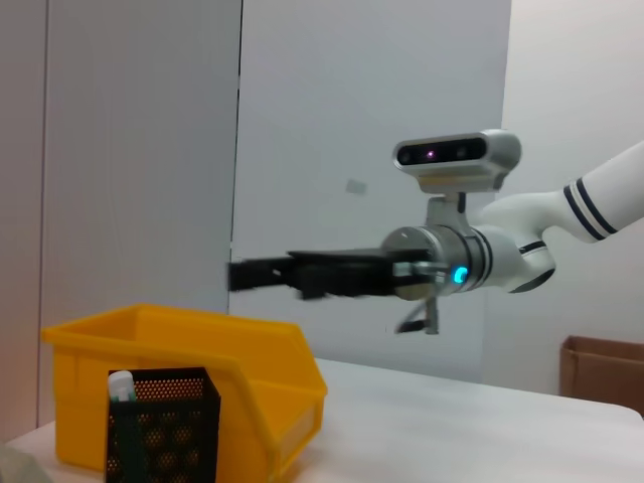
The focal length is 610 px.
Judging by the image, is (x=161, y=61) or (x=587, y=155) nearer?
(x=161, y=61)

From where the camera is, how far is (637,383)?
2361mm

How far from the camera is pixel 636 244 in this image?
102.92 inches

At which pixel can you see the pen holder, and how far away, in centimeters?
(162, 429), 40.4 centimeters

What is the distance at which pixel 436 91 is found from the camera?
885mm

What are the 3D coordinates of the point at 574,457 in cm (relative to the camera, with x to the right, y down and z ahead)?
(26.1, 21.5, 62.4)

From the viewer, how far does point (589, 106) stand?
8.389 ft

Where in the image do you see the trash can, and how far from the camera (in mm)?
(251,352), 608 mm

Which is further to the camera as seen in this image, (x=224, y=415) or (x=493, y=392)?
(x=493, y=392)

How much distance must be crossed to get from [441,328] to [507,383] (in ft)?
6.709

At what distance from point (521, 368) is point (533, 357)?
0.238 ft

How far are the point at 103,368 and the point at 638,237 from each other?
260.4 centimetres

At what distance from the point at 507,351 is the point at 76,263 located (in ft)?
7.938

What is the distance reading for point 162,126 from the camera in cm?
78.6

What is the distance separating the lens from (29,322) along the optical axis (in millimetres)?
600

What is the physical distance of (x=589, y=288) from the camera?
2.670 metres

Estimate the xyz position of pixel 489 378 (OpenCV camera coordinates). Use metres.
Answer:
(0.788, 0.607, 2.784)

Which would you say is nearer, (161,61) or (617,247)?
(161,61)

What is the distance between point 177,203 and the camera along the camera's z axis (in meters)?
0.831
